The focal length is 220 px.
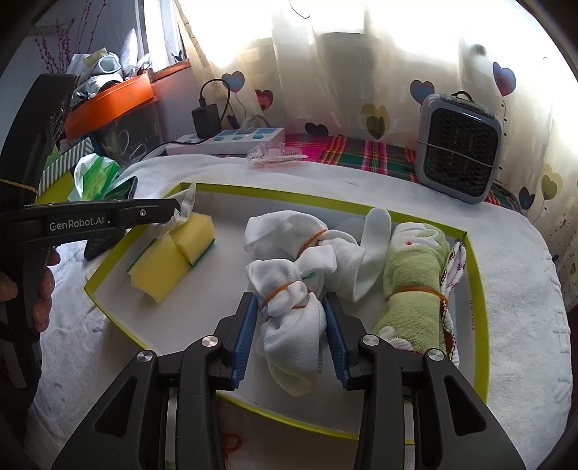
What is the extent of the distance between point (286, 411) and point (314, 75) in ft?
1.402

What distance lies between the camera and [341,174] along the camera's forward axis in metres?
0.275

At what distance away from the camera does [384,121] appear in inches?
13.01

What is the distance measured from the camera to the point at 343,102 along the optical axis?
33.9 cm

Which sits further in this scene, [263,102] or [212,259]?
[263,102]

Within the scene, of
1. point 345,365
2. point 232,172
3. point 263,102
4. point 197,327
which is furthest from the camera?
point 263,102

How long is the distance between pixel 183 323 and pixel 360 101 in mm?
420

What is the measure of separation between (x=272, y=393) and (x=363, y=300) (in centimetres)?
8.3

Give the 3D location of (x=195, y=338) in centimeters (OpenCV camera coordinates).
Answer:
(-6.1, 6.4, 12.9)

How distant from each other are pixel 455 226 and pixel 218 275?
0.236 meters

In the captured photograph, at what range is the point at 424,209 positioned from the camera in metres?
0.214

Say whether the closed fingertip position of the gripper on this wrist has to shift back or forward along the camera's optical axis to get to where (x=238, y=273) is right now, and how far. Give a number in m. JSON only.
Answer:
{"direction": "forward", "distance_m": 0.035}

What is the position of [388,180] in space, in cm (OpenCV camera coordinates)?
(13.3, -8.2, 26.4)

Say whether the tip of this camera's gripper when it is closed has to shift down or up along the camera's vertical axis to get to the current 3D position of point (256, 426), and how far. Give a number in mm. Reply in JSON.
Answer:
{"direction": "down", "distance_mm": 68}

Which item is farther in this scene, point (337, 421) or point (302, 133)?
point (302, 133)

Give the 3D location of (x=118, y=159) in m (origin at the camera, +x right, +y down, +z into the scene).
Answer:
(-0.431, -0.211, 0.417)

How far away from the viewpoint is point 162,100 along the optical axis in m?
0.445

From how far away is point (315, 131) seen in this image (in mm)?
396

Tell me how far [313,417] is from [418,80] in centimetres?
42.6

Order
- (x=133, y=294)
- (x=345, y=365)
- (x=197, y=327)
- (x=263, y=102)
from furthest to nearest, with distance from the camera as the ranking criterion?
(x=263, y=102), (x=133, y=294), (x=197, y=327), (x=345, y=365)

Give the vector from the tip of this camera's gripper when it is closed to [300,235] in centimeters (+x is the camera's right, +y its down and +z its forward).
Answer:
(0.7, -4.1, 1.9)

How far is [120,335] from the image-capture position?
134 millimetres

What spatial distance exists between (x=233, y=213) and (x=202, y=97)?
0.318 m

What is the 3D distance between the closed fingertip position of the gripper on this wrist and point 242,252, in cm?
6.8

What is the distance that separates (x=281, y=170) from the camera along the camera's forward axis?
11.06 inches

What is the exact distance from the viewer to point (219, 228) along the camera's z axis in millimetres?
202

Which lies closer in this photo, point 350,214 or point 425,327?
point 425,327
